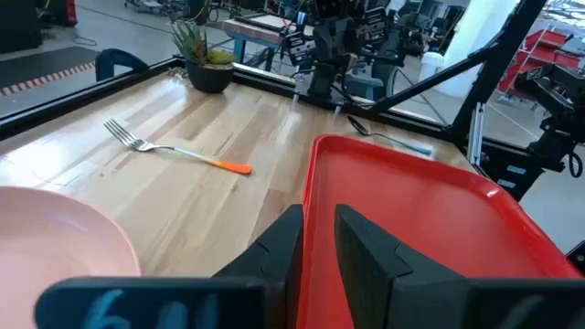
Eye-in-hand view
(1) What's the camera depth reading for the spot at pixel <281, 21>? Reply in plain English.
Solution: 199.8 centimetres from the camera.
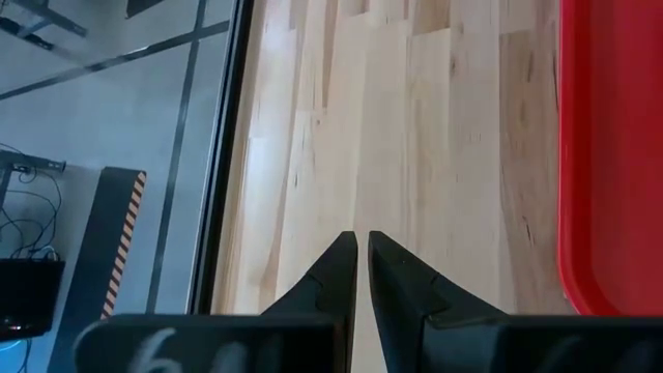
(2) What's the camera depth reading for the spot at pixel <133, 112>? Reply in plain English.
Solution: 235.4 centimetres from the camera.
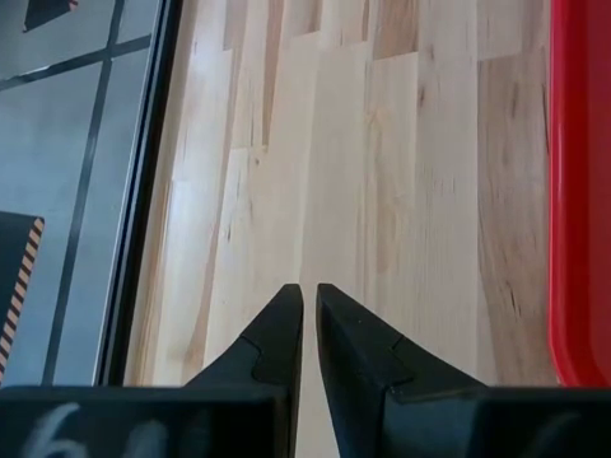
(3) What's the camera depth reading for the spot at pixel <255, 168>? Reply in plain English.
Solution: 39.1 centimetres from the camera.
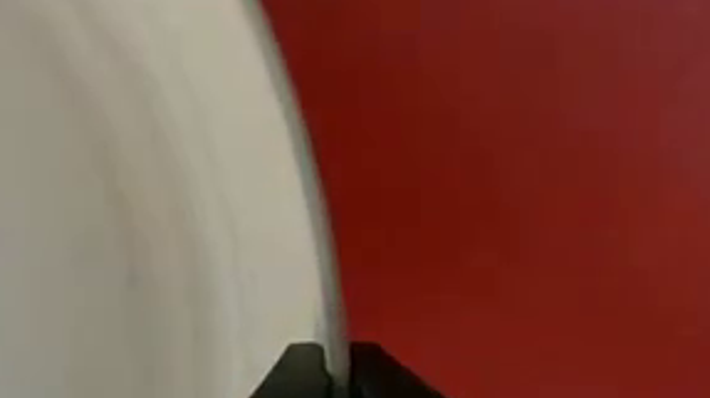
(4) What's the camera depth reading for the spot at pixel <90, 315>? Reply in plain English.
Solution: 13.4 centimetres from the camera.
